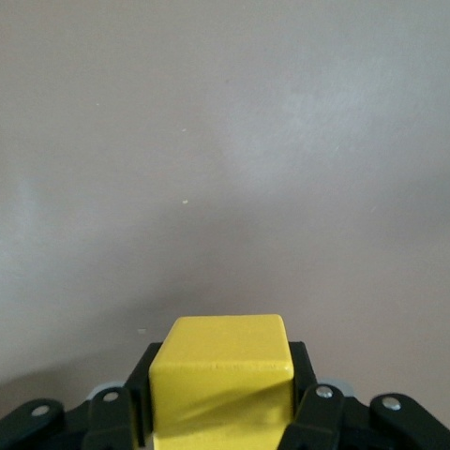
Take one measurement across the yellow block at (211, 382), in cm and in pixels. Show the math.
Actual span ≈ 4.9 cm
Edge pixels: (150, 382), (292, 382)
Span in pixels = 292 − 150 = 142 px
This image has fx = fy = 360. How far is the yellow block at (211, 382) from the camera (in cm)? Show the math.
Depth = focal length × actual span ÷ span in pixels = 360 × 4.9 ÷ 142 = 12.4 cm
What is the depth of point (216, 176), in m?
0.383
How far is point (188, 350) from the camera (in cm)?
13.3
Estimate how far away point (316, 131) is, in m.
0.375
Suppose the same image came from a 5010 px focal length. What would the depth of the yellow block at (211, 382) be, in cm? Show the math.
Depth = focal length × actual span ÷ span in pixels = 5010 × 4.9 ÷ 142 = 172.9 cm
